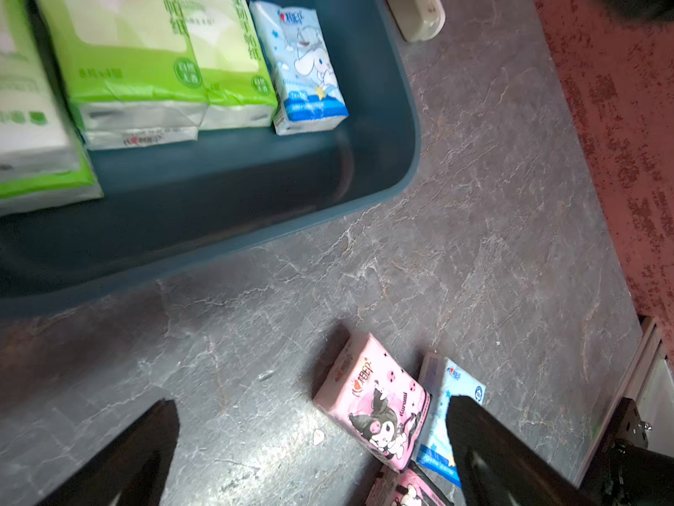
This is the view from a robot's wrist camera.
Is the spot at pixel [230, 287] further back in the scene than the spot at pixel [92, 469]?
Yep
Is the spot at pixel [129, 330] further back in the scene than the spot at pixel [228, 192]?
Nope
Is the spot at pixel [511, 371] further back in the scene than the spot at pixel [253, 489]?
Yep
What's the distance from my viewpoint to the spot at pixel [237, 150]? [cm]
18.3
